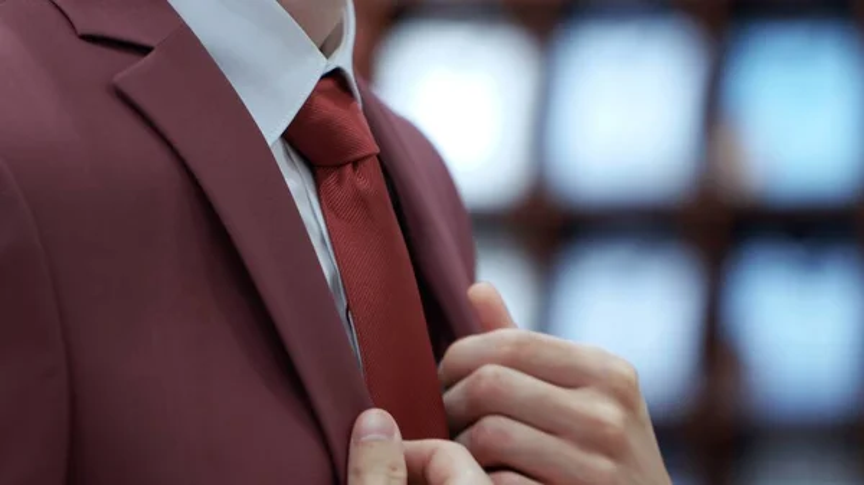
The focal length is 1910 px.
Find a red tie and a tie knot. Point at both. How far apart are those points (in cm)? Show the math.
Red tie: at (372, 258), depth: about 112.9 cm
Tie knot: at (331, 127), depth: about 113.3 cm
Gap in the image plane: about 8.1 cm
Depth gap = 113.3 - 112.9 = 0.4 cm
Straight-line distance = sqrt(gap in the image plane^2 + depth gap^2) = sqrt(8.1^2 + 0.4^2) = 8.1 cm
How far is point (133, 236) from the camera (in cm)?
99.8
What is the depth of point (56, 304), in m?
0.964
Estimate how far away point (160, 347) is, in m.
0.995
